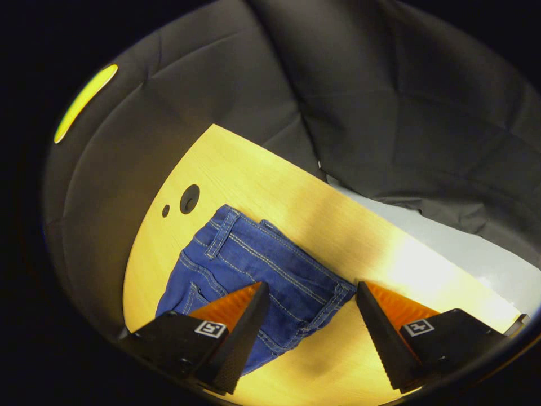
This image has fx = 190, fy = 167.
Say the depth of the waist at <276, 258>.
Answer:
5.5 inches from the camera.
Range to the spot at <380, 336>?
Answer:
The depth is 2.2 inches.
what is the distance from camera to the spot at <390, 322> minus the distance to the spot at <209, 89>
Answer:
Estimated -8.6 inches.
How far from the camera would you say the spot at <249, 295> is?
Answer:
Depth: 4.5 inches.
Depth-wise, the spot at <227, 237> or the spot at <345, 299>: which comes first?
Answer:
The spot at <345, 299> is the nearer one.
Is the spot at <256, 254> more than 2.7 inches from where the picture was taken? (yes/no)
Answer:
Yes.
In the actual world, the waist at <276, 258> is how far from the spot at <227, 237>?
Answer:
About 2.1 inches.
